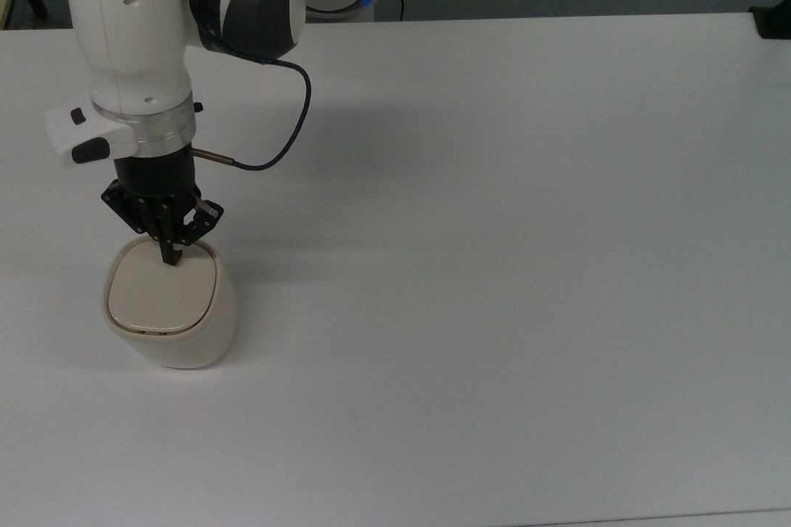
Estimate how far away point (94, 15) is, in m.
0.492
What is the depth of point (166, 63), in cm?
53.7
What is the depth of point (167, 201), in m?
0.670
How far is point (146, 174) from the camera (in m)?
0.616
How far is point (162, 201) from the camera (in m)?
0.674
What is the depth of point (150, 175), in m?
0.616
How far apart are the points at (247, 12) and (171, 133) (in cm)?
12.6
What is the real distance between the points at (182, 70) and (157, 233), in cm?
21.0
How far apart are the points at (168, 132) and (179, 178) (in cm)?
6.4
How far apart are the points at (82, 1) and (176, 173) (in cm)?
17.9
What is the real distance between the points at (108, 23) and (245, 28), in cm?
12.0
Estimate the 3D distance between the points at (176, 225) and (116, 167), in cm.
9.6
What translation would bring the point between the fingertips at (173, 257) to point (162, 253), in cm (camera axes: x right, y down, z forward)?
-0.5, -0.4, -2.0
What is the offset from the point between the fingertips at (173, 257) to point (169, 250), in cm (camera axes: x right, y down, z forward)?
0.4, -0.7, -2.6
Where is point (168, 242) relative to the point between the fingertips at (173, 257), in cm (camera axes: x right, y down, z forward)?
0.8, -1.6, -3.9
